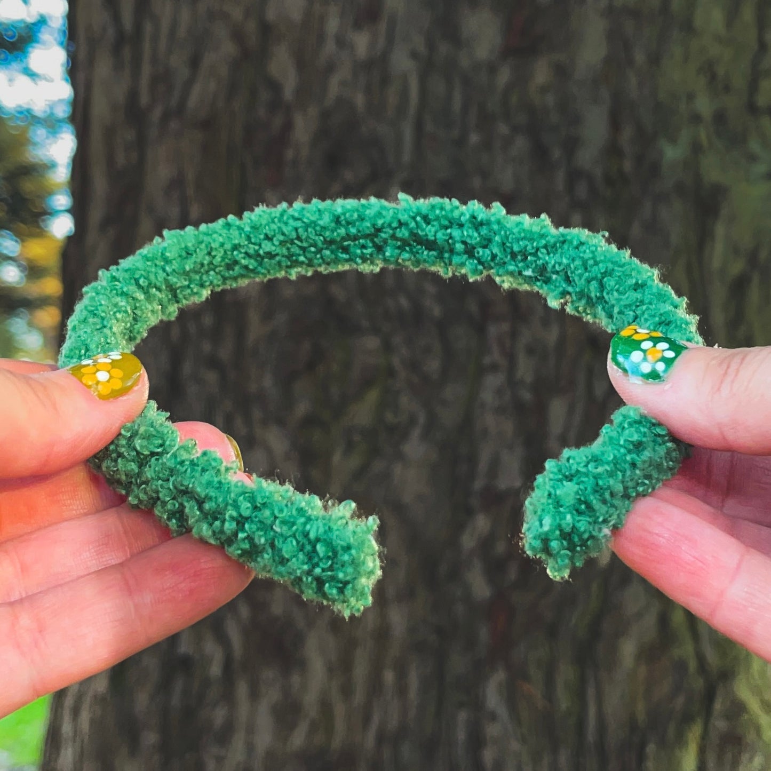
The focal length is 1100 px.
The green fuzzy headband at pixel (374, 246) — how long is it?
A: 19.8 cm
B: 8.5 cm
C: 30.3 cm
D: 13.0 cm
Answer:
D
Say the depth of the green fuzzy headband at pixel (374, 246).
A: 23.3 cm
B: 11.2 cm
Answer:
A
